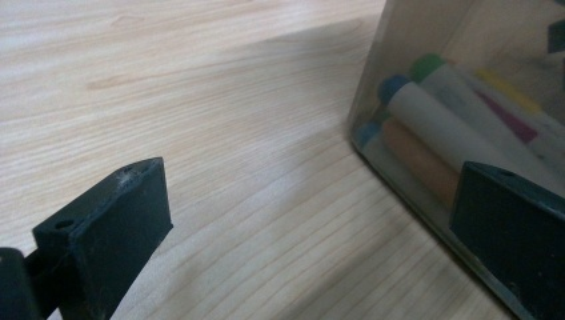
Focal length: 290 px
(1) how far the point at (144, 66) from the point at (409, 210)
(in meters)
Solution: 0.171 meters
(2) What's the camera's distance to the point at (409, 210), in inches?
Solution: 5.7 inches
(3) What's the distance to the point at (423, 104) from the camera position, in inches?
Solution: 4.6 inches
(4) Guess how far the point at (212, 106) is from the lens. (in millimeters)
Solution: 164 millimeters
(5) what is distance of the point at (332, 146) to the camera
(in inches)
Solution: 6.3 inches
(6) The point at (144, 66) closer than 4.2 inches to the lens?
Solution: No
